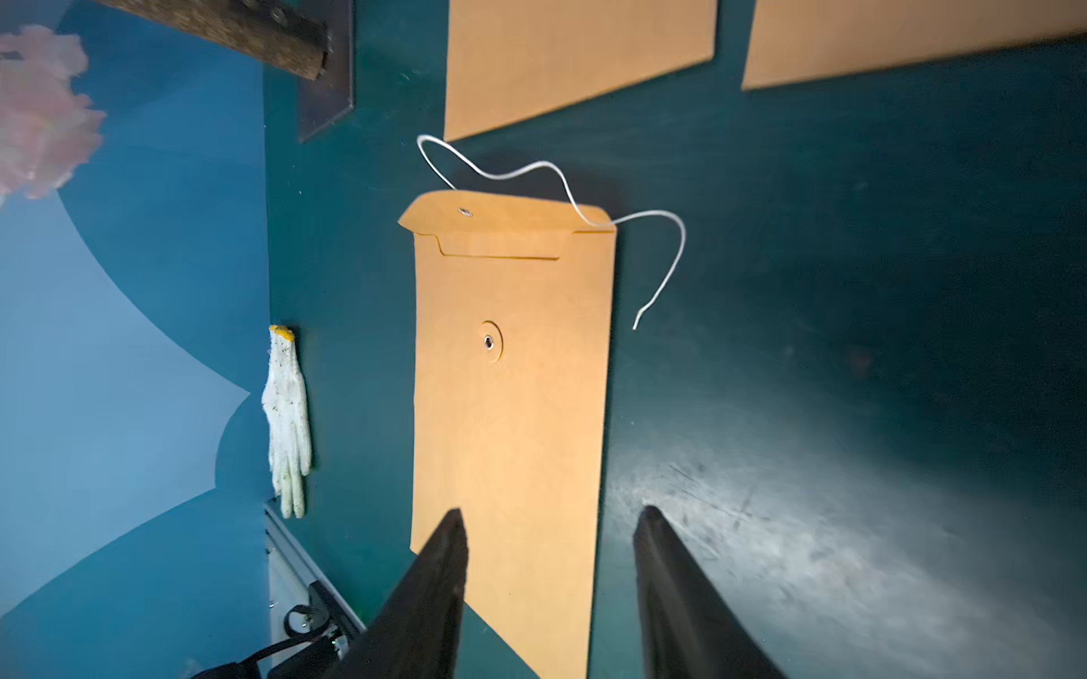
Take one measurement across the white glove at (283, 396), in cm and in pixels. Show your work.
Actual span ~ 22.7 cm
Edge pixels: (276, 325), (296, 517)
Span in pixels = sqrt((296 - 276)**2 + (517 - 325)**2) = 193 px
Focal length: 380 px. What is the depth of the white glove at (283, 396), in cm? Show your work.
Depth = focal length * actual span / span in pixels = 380 * 22.7 / 193 = 44.7 cm
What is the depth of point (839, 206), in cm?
12.7
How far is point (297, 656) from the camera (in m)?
0.363
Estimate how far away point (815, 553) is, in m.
0.134
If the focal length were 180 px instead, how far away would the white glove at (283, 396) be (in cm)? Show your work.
Depth = focal length * actual span / span in pixels = 180 * 22.7 / 193 = 21.2 cm
